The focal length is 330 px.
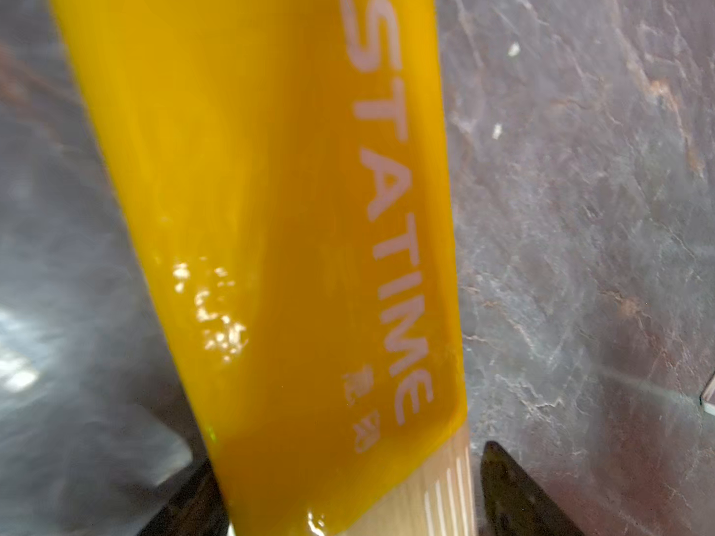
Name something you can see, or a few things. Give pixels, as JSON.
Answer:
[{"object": "long yellow pasta pack", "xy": [273, 185]}]

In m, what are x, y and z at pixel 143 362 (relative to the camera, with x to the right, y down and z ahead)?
(-0.054, 0.022, 0.083)

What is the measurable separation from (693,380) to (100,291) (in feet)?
1.239

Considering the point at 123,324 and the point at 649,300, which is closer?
the point at 123,324

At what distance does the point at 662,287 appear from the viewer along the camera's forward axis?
0.212 m

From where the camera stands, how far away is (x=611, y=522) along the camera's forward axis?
22.1 centimetres

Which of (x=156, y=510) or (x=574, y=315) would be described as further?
(x=574, y=315)

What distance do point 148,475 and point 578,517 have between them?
0.239m

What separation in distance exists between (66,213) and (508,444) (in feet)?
0.604

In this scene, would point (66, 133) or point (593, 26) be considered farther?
point (593, 26)

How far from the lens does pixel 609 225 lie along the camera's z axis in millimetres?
174

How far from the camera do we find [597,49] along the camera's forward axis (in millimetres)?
152

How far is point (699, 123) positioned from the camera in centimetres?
20.6

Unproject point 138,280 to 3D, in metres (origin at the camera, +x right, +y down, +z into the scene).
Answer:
(-0.054, 0.003, 0.081)

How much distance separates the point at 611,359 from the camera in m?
0.193

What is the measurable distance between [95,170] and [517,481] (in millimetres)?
117

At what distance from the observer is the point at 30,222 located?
0.232 ft

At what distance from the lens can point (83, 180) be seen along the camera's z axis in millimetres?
74
